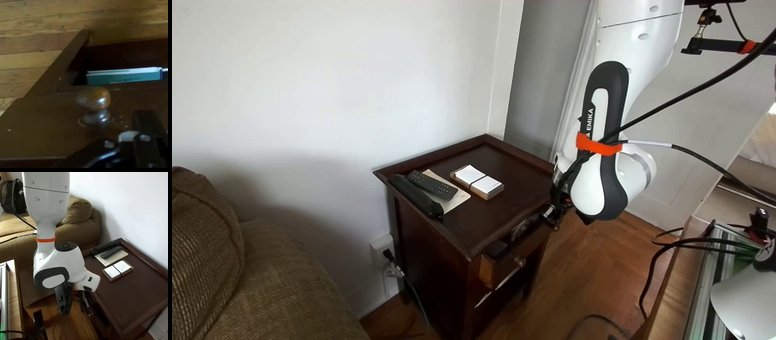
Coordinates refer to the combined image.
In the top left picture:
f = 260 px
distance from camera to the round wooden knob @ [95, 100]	190 millimetres.
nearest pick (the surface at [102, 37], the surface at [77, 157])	The surface at [77, 157].
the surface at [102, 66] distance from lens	603 millimetres.
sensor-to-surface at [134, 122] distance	153 millimetres.
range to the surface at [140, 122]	145 millimetres.
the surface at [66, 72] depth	423 millimetres.
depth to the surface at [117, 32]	745 millimetres.
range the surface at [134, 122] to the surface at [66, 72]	280 millimetres.
